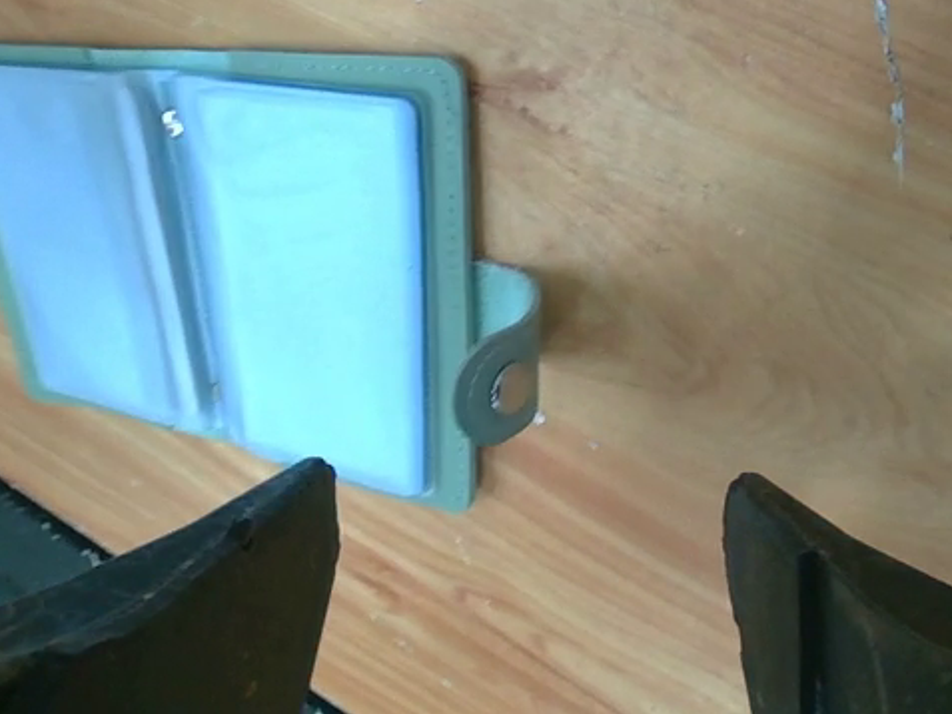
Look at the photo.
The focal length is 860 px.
the card holder at [220, 198] lateral offset from the gripper axis: 74 mm left
the card holder at [220, 198] depth along approach from fingertips: 78 mm
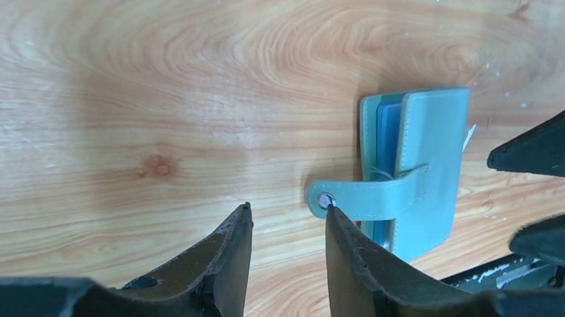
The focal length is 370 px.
the card holder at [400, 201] lateral offset from the gripper axis: 59 mm right
the card holder depth along approach from fingertips: 28 mm
